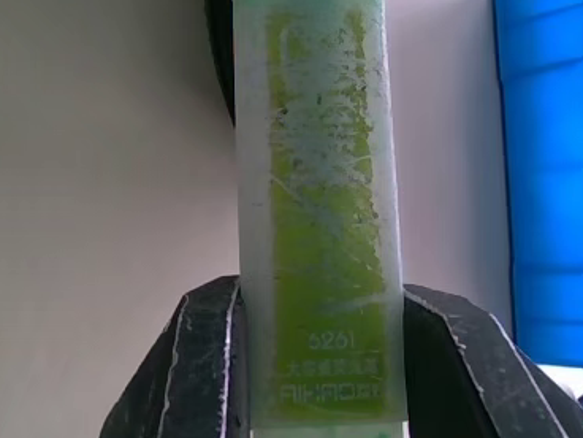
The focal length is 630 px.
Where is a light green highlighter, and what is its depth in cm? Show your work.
Position in the image: (317, 184)
Edge pixels: (240, 160), (392, 154)
Size in the image = √((392 - 240)² + (160 - 154)²) = 152 px
True size ≈ 2.3 cm
Distance = focal length × true size / size in the image = 630 × 2.3 / 152 = 9.5 cm
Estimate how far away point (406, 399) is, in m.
0.09
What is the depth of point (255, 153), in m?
0.09
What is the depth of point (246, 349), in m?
0.09
